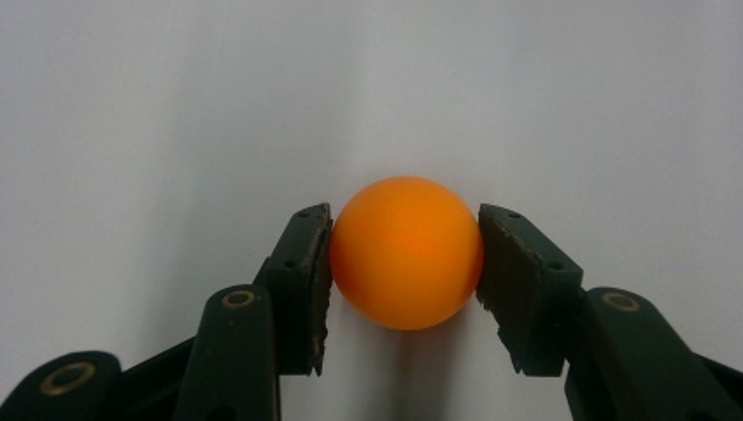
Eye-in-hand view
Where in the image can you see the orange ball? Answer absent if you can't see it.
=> column 405, row 253
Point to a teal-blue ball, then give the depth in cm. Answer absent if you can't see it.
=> absent
